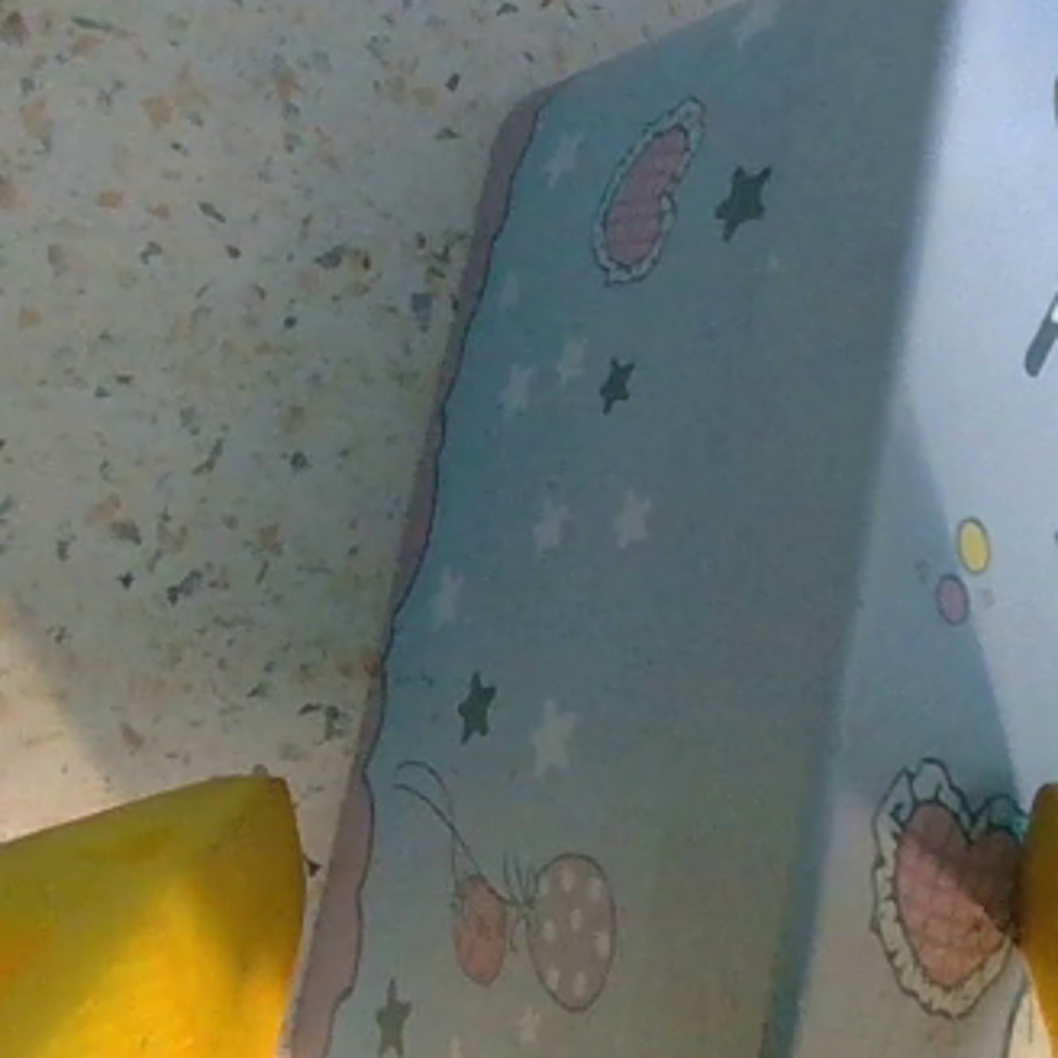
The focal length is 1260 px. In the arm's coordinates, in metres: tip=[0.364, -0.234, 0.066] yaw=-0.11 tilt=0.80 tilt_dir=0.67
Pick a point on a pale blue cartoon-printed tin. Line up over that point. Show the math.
Pale blue cartoon-printed tin: at (898, 427)
Where the gripper would land: (655, 849)
Gap right in the image ≈ 0.009 m
Gap up in the image ≈ 0.031 m
Image right, in the arm's axes = (cos(yaw), sin(yaw)) = (cos(-0.11), sin(-0.11)) = (0.994, -0.110)
Image up, in the arm's axes = (-sin(yaw), cos(yaw)) = (0.110, 0.994)
Move = gap right × image right + gap up × image up = 0.009 × (0.994, -0.110) + 0.031 × (0.110, 0.994) = (0.012, 0.030) m
New position = tip + move = (0.364, -0.234) + (0.012, 0.030) = (0.376, -0.204) m
Distance to move = √(0.012² + 0.030²) = 0.032 m
Lined up already (within 0.02 m)? 0.032 ≥ 0.02, so no
